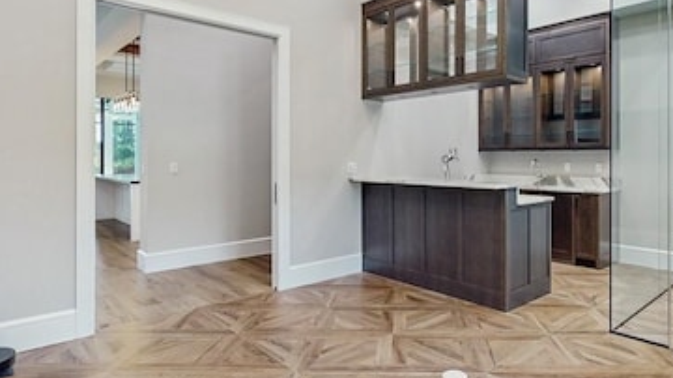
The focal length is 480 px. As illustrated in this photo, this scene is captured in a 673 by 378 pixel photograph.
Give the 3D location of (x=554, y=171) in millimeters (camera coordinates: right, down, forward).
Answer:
(2777, -228, 5768)

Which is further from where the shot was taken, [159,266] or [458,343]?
[159,266]

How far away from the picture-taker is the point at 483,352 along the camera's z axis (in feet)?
9.62

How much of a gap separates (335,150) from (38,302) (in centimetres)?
260

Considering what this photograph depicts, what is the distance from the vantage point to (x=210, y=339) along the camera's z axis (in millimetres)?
3414

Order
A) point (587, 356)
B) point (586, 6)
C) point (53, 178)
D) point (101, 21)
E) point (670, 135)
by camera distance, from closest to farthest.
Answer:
point (587, 356), point (53, 178), point (670, 135), point (586, 6), point (101, 21)

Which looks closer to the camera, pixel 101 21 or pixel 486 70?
pixel 486 70

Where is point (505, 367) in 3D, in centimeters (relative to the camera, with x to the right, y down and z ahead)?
(98, 101, 271)

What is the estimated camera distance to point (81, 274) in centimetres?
353

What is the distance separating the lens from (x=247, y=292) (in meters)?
4.52

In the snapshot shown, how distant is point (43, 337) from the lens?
341 centimetres

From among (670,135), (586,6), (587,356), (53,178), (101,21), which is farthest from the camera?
(101,21)

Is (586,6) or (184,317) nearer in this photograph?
(184,317)

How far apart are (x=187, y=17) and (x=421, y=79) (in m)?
1.99

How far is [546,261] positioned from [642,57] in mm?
1904

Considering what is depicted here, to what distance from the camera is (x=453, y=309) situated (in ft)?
12.4

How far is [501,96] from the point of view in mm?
6038

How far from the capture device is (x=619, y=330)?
316 centimetres

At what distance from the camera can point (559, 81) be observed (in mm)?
5437

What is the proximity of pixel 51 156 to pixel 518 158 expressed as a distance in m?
5.09

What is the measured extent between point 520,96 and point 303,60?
295 cm

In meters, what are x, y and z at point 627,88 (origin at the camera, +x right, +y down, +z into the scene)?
(2.32, -0.79, 3.50)

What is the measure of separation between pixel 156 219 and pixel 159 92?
139 centimetres
